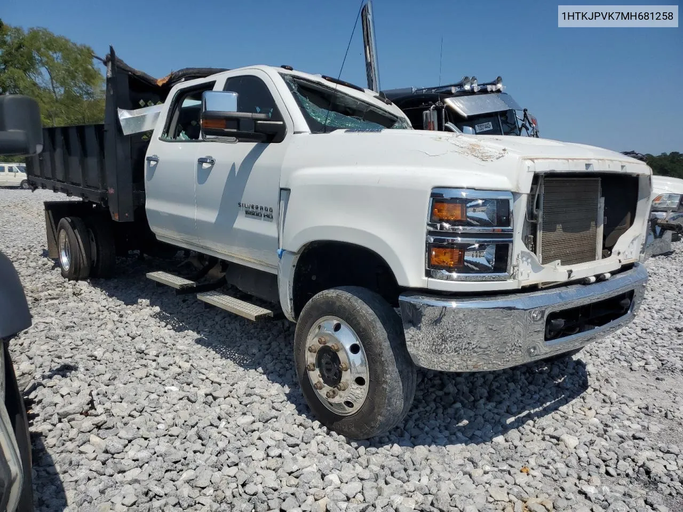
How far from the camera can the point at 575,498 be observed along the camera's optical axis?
253cm

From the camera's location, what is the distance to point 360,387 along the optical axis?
2.81 m

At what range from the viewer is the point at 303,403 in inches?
133

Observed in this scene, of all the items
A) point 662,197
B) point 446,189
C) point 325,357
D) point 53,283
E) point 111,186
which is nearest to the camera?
point 446,189

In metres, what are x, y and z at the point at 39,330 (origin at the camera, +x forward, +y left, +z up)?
(4.57, 2.64, -0.66)

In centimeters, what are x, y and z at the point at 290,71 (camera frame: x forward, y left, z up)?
(401, 40, 142)

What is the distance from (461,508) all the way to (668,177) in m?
8.32

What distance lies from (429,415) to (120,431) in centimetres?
185

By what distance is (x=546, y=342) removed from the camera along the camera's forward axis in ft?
8.48

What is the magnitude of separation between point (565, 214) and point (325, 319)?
145 centimetres

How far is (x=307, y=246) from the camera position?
125 inches

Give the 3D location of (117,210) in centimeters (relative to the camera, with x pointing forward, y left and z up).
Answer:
(523, 224, 45)

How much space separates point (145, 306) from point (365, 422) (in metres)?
3.39

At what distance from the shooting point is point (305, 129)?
3406 mm

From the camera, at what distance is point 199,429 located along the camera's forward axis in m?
3.05

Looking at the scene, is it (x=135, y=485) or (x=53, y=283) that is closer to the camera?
(x=135, y=485)

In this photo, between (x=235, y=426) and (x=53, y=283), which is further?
(x=53, y=283)

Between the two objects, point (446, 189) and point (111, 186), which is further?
point (111, 186)

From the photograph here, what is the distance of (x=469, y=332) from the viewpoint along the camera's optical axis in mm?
2430

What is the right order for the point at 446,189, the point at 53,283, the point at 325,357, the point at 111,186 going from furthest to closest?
the point at 53,283
the point at 111,186
the point at 325,357
the point at 446,189

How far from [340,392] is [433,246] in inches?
40.3

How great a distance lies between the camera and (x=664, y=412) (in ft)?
11.0

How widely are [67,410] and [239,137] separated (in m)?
2.00
